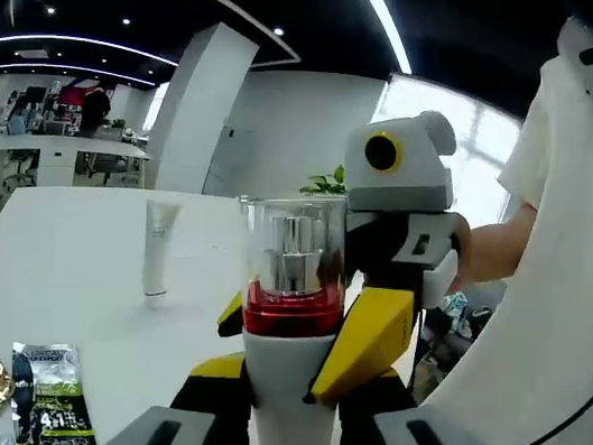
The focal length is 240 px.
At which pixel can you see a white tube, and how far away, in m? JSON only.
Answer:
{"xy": [157, 249], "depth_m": 0.310}

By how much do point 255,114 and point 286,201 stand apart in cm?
366.1

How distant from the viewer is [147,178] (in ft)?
7.958

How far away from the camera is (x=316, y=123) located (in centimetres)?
281.2

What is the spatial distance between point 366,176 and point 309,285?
0.109 m

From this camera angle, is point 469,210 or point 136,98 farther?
point 136,98

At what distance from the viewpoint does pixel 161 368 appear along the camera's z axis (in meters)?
0.230

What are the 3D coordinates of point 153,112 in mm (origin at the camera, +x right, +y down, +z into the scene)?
(-3451, -2793, 4583)

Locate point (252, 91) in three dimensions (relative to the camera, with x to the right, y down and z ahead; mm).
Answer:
(-681, -2130, 3363)

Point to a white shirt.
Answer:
(572, 298)

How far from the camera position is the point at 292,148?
2.967 meters

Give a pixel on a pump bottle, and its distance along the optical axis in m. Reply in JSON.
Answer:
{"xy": [289, 348], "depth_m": 0.071}

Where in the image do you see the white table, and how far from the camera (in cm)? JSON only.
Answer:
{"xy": [90, 298], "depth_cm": 26.5}

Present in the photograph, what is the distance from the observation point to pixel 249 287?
7.9cm

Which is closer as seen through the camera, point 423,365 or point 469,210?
point 423,365

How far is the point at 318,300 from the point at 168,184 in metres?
2.874

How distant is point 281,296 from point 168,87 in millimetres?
3277

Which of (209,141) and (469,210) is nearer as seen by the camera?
(469,210)

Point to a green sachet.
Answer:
(52, 401)

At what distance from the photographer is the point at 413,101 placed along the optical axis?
225.1 centimetres

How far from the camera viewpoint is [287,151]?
3000 millimetres

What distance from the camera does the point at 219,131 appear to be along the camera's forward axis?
269.7cm
